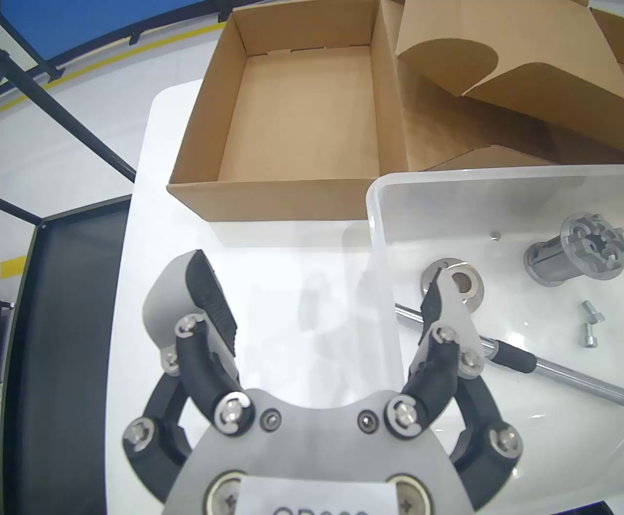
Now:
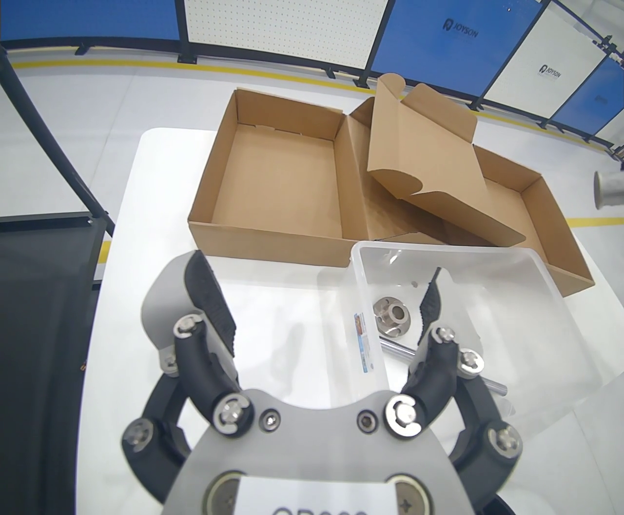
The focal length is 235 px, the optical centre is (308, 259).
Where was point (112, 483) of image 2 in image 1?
hidden
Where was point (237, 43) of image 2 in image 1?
out of view
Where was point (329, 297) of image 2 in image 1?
[358, 261]
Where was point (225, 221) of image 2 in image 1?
[228, 178]
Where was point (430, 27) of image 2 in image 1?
out of view
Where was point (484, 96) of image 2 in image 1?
out of view
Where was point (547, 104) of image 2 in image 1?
out of view
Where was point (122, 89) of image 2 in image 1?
[173, 67]
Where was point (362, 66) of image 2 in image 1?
out of view
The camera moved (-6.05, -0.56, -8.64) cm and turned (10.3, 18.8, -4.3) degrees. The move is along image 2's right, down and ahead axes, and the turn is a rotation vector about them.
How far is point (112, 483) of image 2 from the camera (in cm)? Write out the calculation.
Same point in image 1: hidden, so can't triangulate
Depth by eye: about 19.6 cm
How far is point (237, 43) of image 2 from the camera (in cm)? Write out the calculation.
Same point in image 1: out of view, so can't triangulate
Depth by eye: about 159.0 cm
